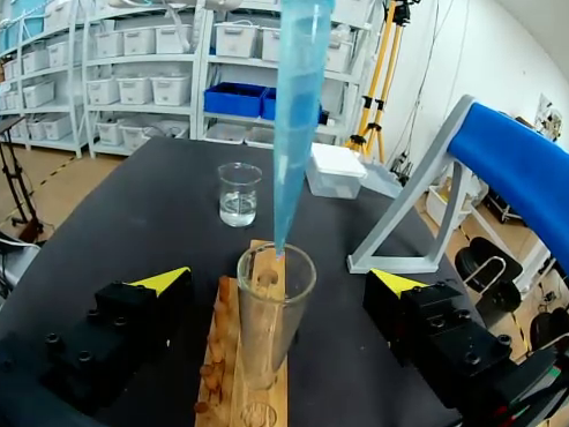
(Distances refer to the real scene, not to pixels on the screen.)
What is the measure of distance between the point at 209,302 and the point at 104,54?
2241 mm

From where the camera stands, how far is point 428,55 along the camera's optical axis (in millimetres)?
1731

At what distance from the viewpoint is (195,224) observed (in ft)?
1.197

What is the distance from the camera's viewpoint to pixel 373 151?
2.342 meters

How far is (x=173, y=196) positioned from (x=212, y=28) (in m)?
1.570

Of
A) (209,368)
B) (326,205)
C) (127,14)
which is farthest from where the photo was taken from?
(127,14)

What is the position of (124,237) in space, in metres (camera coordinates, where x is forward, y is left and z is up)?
(0.308, 0.239, -0.042)

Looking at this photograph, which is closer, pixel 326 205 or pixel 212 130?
pixel 326 205

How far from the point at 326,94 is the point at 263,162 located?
1.786m

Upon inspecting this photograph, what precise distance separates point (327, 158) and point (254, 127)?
1.719 meters

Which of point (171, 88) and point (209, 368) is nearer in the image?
point (209, 368)

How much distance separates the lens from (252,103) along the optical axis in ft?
5.046

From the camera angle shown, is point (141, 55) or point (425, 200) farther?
point (425, 200)

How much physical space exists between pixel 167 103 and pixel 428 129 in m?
2.604

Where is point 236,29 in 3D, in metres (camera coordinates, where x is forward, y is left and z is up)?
(1.206, 0.311, 1.163)

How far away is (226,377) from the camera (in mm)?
185

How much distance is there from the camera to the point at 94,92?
1426mm

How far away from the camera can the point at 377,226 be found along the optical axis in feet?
0.995

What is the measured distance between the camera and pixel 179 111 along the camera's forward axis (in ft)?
5.276

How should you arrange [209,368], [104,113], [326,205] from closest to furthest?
[209,368] → [326,205] → [104,113]

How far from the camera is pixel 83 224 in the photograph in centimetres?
30.0

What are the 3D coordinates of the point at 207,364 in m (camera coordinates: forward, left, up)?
(0.193, 0.072, -0.147)

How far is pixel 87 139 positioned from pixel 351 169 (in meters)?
2.662
